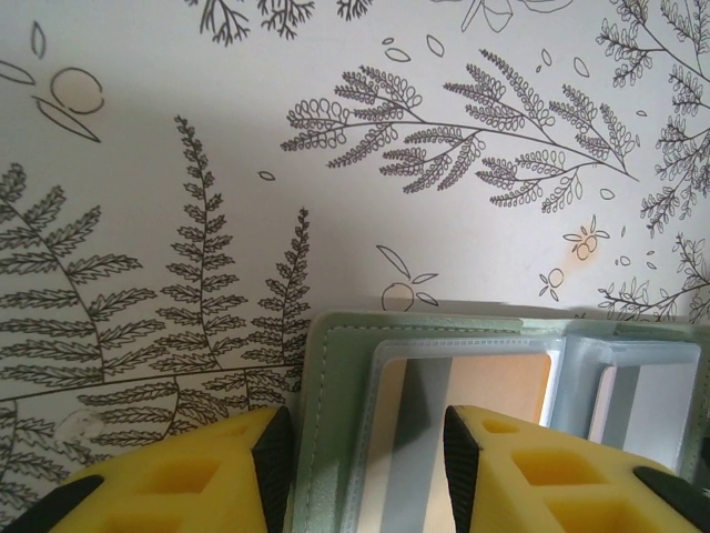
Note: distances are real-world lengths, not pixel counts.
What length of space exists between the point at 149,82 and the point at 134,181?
1.7 centimetres

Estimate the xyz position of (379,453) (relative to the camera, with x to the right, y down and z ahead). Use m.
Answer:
(0.005, 0.042, 0.096)

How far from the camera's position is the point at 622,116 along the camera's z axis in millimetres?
127

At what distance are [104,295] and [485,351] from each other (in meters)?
0.083

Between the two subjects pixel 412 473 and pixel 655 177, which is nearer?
pixel 412 473

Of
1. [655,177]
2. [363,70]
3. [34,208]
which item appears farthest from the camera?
[655,177]

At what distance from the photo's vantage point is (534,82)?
111 mm

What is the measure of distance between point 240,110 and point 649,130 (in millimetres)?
124

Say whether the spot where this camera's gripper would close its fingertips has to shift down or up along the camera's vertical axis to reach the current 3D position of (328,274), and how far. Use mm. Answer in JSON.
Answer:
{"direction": "up", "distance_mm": 33}

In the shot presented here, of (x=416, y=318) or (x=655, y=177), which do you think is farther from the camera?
(x=655, y=177)

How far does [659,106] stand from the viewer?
0.133 metres

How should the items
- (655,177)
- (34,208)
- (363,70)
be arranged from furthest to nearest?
(655,177) > (363,70) > (34,208)

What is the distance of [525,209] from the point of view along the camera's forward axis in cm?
11.5

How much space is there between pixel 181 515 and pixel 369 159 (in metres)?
0.073

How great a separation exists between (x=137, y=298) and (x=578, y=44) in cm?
12.5

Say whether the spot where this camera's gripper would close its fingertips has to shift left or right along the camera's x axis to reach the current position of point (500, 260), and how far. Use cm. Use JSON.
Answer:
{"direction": "right", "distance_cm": 3.6}

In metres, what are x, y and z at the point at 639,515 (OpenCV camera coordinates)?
(0.035, 0.031, 0.053)

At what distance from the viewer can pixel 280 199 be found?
8.7 centimetres

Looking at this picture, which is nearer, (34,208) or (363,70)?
(34,208)

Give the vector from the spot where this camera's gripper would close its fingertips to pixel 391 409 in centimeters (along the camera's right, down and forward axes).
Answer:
(0.5, -0.3, 0.2)

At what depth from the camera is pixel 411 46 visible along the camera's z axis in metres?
0.095

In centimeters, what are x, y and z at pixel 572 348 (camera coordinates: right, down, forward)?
(6.1, 2.3, 12.3)

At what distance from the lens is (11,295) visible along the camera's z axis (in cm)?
7.1

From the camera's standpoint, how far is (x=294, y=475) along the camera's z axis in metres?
0.095

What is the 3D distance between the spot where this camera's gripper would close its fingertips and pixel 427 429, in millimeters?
16

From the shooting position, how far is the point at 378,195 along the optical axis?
0.097 metres

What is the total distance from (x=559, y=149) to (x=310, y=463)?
10.2 cm
